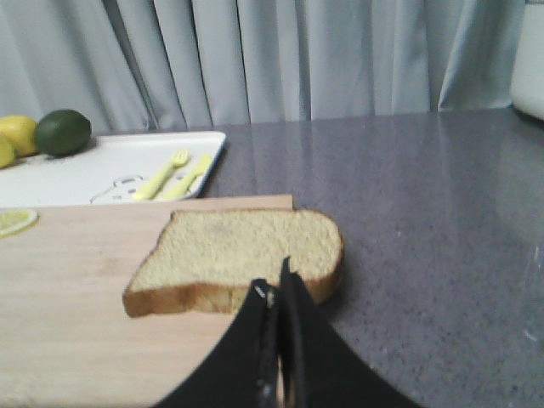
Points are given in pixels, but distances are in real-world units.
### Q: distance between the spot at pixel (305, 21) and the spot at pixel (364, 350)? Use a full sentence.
The 3D distance between the spot at pixel (305, 21) and the spot at pixel (364, 350) comes to 59.8 centimetres.

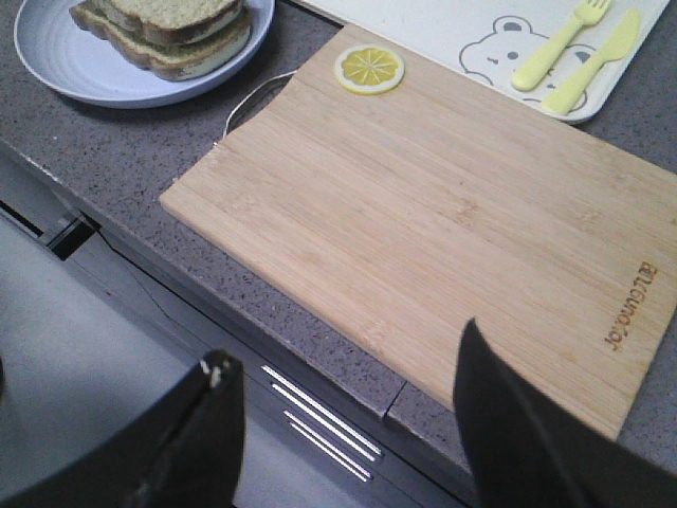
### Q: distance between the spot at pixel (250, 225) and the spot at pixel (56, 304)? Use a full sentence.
The 3D distance between the spot at pixel (250, 225) and the spot at pixel (56, 304) comes to 108.9 centimetres.

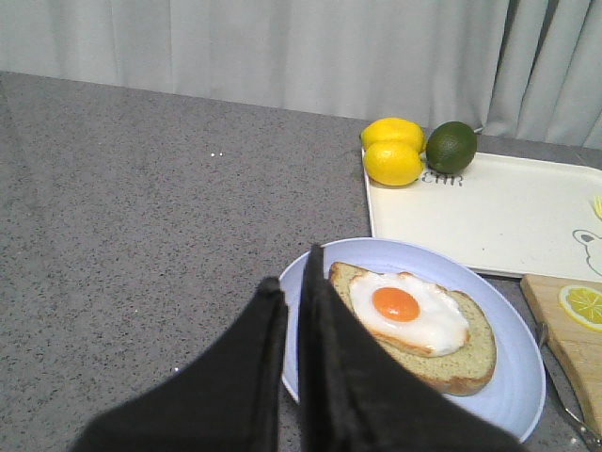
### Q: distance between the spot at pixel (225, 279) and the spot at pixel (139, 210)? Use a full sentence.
The 3D distance between the spot at pixel (225, 279) and the spot at pixel (139, 210) comes to 14.4 centimetres.

